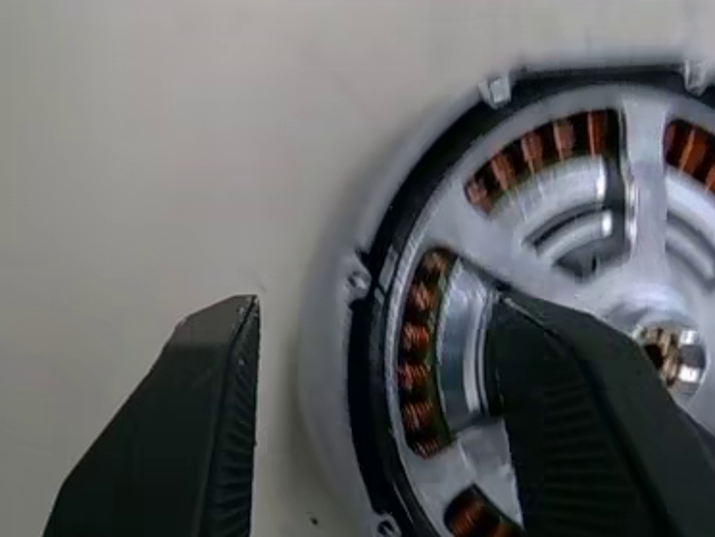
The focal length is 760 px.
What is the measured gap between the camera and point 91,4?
0.392 feet

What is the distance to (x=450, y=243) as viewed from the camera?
0.113 metres

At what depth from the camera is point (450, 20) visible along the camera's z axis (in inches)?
5.43

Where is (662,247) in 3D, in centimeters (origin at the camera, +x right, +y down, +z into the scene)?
(4.4, -0.3, 11.5)

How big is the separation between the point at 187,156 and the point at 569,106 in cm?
6.1

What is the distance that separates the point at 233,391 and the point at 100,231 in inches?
2.30

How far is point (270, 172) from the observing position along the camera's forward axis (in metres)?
0.129

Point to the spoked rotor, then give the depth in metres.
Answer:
[596, 228], 0.115 metres

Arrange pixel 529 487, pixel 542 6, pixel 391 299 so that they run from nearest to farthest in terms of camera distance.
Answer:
pixel 529 487, pixel 391 299, pixel 542 6

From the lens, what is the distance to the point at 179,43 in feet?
0.405

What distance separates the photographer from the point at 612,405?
0.231ft

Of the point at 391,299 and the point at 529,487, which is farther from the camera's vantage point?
the point at 391,299

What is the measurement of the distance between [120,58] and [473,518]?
90mm

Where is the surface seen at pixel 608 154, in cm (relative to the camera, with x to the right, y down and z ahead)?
(3.7, -1.7, 11.7)

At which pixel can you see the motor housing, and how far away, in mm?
(396, 353), 115 mm

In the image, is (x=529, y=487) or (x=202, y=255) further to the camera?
(x=202, y=255)

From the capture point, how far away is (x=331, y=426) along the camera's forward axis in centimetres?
12.7

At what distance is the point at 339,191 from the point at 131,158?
3.6cm

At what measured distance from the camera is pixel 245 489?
7.8 centimetres
